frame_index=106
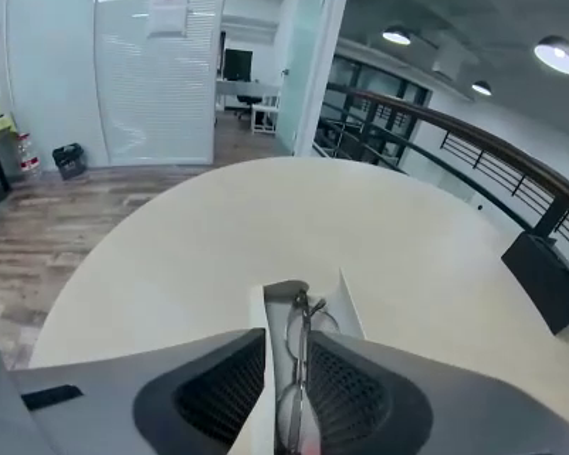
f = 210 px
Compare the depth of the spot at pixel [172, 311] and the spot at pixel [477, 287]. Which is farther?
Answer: spot at pixel [477, 287]
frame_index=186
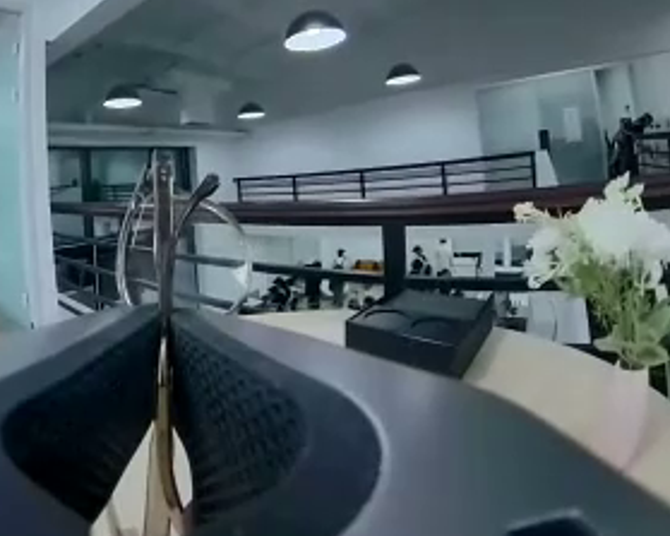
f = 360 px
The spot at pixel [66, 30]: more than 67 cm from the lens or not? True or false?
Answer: True.
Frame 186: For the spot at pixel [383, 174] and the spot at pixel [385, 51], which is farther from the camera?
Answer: spot at pixel [383, 174]
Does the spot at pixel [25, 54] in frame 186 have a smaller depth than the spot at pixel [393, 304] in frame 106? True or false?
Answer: False.
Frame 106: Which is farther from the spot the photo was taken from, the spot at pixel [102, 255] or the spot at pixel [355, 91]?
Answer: spot at pixel [355, 91]
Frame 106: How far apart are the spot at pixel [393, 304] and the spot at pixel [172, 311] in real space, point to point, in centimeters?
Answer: 24.0
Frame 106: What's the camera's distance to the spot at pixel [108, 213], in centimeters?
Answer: 130.4
